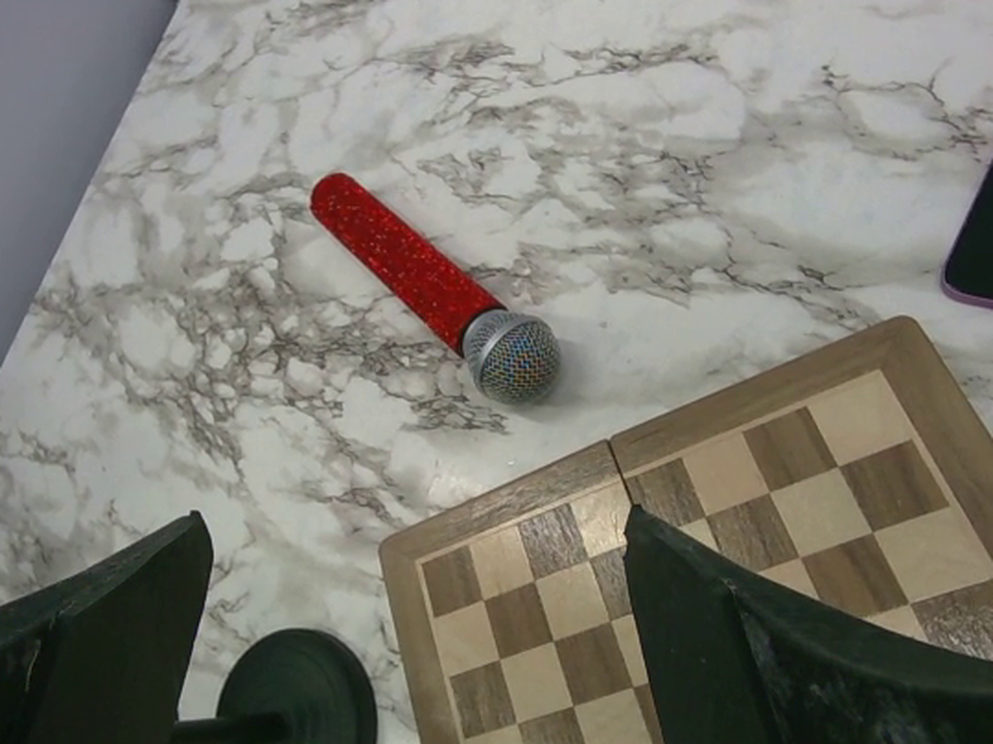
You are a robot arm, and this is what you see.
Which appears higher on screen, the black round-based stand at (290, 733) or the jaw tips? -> In the picture, the jaw tips appear higher than the black round-based stand at (290, 733).
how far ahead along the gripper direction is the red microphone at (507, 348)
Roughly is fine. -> About 20 cm, forward only.
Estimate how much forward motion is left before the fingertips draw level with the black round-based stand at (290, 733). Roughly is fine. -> 5 cm along the approach axis.
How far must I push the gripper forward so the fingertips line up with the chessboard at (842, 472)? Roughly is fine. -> Close to 10 cm.
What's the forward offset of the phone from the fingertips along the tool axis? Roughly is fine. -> Looks like 18 cm.
